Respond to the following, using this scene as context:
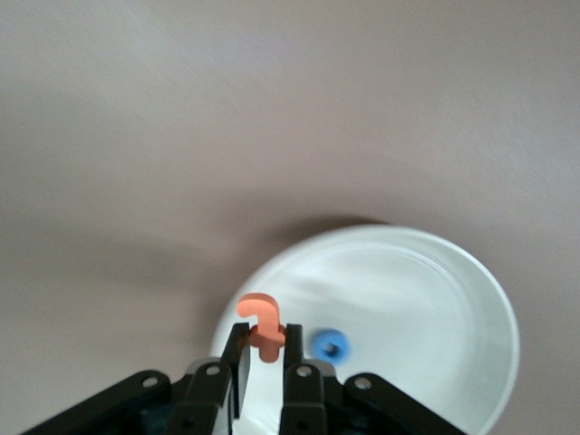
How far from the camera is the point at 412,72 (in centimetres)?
20.8

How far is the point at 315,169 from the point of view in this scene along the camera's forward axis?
0.717ft

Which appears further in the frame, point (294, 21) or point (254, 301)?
point (294, 21)

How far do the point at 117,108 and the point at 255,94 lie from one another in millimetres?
81

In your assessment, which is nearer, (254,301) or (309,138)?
(254,301)

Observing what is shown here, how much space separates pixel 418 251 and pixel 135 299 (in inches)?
7.39

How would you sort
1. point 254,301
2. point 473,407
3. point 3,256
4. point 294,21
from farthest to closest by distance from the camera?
1. point 473,407
2. point 3,256
3. point 294,21
4. point 254,301

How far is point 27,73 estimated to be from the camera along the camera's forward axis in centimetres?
19.8

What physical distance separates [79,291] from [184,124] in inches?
5.16

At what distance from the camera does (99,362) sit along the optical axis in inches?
9.57

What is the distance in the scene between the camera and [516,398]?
0.871ft

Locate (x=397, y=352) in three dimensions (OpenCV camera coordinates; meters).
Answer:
(0.074, 0.095, 0.246)

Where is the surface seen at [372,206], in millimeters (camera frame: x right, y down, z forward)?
(52, -8, 226)

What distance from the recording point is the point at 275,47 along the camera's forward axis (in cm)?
20.1

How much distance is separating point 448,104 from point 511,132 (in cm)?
4.6

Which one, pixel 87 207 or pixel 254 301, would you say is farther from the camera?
pixel 87 207

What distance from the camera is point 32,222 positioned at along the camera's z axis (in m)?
0.22

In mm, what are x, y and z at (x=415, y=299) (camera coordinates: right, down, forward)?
(83, 55, 236)

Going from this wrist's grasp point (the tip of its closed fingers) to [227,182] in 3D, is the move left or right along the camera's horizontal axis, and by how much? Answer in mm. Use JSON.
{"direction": "left", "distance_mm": 29}

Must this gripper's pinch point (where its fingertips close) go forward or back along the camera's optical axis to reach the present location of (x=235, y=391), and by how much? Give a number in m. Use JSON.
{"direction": "back", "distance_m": 0.038}

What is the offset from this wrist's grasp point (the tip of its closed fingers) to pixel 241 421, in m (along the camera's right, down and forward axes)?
(-0.024, 0.080, 0.077)

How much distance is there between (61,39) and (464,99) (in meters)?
0.24

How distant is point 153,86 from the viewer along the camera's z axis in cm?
20.3

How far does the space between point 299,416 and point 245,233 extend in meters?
0.14

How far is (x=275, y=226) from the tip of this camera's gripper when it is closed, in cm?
8.3

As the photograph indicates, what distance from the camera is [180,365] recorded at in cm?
24.6

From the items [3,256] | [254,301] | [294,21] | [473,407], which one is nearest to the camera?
[254,301]
